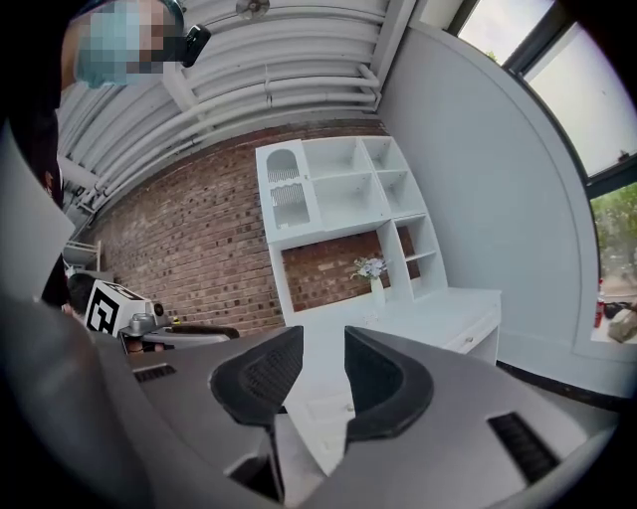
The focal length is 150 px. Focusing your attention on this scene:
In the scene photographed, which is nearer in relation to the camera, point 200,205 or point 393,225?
point 393,225

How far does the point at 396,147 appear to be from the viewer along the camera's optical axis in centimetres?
92.5

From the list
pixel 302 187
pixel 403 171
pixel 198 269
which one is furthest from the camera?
pixel 198 269

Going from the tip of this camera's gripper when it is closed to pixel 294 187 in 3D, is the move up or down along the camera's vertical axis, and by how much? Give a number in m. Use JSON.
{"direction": "up", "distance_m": 0.438}

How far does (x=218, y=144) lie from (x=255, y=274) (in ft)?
4.76

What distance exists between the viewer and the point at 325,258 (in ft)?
3.60

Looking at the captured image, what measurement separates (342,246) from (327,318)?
1.737ft

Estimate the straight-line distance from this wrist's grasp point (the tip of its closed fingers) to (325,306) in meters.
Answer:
0.92

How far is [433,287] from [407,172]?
0.83 meters

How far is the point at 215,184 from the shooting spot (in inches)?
44.66

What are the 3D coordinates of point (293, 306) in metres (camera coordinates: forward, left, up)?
(1.042, 0.197, -0.375)

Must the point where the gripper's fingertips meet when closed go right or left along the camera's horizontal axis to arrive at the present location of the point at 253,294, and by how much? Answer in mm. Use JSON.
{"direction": "left", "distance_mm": 489}

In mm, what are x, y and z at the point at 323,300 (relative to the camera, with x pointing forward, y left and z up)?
(1059, -25, -333)

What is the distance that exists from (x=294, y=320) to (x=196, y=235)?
108.1cm

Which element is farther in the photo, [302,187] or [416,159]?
[416,159]

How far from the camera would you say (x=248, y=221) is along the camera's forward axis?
1.10 metres

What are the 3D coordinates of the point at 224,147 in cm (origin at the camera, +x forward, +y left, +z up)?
(119.4, 98.4, 110.1)

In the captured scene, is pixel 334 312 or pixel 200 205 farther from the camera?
pixel 200 205

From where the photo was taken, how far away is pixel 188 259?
103.9 cm

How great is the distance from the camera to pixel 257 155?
0.82m

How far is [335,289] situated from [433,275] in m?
0.70

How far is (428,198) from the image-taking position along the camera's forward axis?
1103mm

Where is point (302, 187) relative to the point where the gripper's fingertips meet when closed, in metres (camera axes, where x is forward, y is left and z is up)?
(0.699, 0.097, 0.435)

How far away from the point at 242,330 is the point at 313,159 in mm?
1416

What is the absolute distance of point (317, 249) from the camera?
110.3 centimetres

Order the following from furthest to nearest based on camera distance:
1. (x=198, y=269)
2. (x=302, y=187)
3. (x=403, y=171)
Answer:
(x=198, y=269) > (x=403, y=171) > (x=302, y=187)

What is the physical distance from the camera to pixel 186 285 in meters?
1.01
